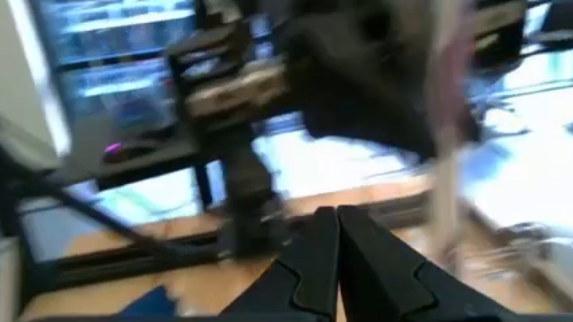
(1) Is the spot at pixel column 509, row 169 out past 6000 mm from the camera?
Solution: no
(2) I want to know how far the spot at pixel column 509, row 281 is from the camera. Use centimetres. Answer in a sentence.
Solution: The spot at pixel column 509, row 281 is at a depth of 57.4 cm.
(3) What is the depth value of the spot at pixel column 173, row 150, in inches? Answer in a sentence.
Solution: The distance from the camera to the spot at pixel column 173, row 150 is 43.1 in.
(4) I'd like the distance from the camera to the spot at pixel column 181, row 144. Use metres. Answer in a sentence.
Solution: The range from the camera to the spot at pixel column 181, row 144 is 1.129 m.
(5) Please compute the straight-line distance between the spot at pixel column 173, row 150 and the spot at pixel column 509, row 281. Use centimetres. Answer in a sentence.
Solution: The vector from the spot at pixel column 173, row 150 to the spot at pixel column 509, row 281 has a length of 80.0 cm.
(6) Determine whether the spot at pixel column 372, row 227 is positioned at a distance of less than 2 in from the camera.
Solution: no
